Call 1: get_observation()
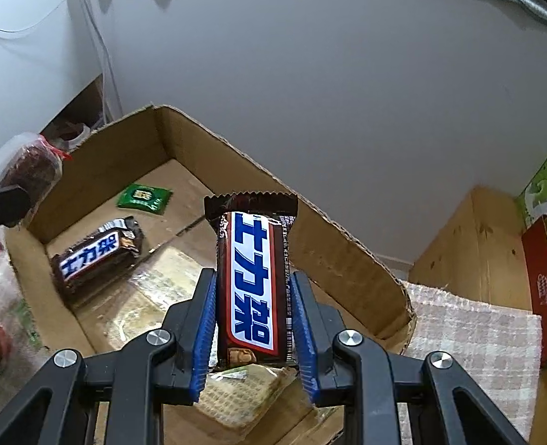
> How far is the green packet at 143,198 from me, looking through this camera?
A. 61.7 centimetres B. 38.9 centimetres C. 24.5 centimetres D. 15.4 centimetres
C
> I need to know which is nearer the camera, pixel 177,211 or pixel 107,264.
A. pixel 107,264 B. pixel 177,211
A
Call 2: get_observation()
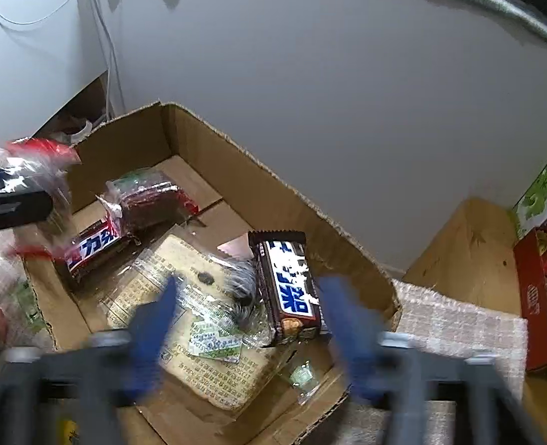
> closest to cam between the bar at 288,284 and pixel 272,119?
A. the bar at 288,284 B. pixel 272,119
A
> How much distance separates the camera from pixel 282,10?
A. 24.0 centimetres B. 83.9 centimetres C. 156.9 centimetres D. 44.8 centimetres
D
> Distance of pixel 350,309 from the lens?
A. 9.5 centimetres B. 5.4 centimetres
A
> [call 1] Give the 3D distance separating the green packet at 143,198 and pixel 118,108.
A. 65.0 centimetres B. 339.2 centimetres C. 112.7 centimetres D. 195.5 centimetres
A
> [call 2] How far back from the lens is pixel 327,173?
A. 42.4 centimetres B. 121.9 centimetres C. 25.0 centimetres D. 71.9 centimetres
D
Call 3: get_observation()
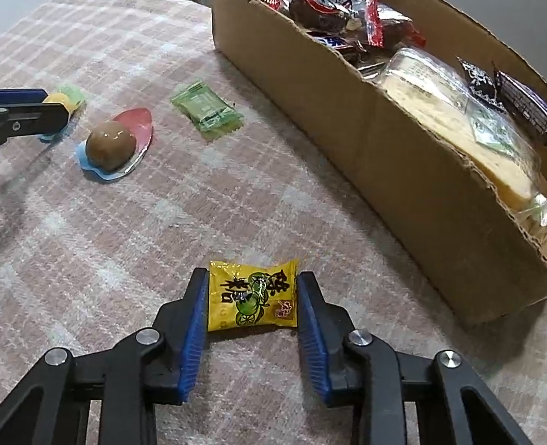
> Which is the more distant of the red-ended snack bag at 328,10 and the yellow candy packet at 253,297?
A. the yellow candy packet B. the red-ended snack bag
B
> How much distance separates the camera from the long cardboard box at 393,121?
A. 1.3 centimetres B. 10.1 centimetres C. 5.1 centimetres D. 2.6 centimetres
B
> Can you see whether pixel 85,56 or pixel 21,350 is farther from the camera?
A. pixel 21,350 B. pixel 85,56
B
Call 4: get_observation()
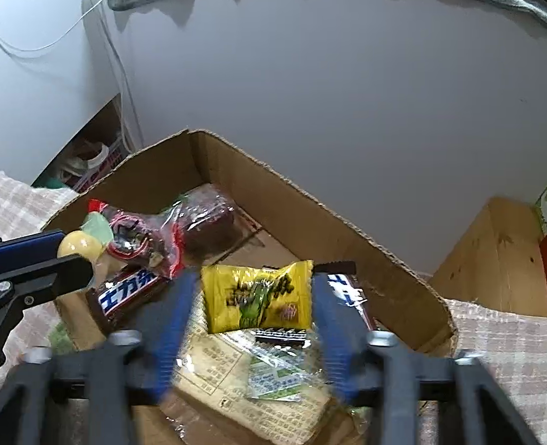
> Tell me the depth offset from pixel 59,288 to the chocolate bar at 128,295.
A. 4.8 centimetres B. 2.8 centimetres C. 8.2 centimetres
C
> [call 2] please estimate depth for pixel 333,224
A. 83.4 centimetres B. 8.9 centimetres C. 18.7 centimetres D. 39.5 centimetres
C
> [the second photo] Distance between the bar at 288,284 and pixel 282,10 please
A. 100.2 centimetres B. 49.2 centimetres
B
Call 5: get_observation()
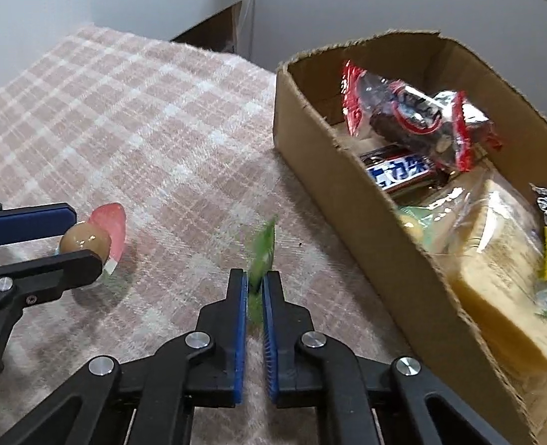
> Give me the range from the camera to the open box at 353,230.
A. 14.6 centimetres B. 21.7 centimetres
A
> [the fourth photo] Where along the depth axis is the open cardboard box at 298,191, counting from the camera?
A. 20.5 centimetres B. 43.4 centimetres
A
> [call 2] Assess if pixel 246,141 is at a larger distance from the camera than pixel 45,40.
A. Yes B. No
A
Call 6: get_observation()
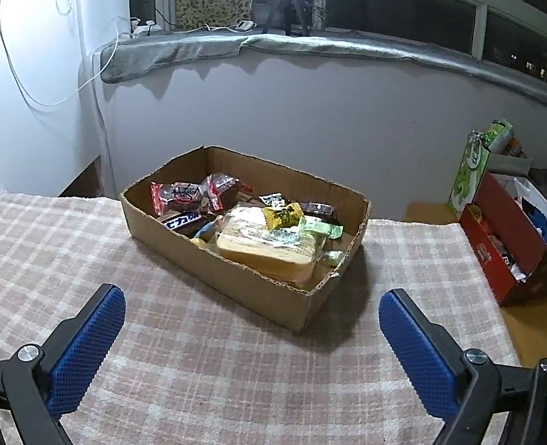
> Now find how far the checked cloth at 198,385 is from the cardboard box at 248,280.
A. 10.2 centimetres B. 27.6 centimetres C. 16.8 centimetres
A
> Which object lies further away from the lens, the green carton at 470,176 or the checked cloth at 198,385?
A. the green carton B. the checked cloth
A
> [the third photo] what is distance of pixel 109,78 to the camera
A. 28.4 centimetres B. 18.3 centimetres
B
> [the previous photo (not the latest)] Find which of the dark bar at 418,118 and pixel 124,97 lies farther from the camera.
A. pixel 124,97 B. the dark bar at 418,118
A
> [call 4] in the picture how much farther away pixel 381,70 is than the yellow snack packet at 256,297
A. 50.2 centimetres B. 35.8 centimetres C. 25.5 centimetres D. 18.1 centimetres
B
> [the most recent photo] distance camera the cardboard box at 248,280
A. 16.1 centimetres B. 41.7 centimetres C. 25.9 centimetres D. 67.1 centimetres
C
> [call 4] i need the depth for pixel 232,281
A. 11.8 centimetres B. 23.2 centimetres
A
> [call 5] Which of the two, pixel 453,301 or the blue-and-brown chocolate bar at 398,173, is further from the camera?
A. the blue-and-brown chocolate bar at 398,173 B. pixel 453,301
A
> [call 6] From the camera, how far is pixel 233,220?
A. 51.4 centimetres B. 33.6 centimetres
B
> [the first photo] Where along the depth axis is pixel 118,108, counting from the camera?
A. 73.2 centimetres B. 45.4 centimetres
A
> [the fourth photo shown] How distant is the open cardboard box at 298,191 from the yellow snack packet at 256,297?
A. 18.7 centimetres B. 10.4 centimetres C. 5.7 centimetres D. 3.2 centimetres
B
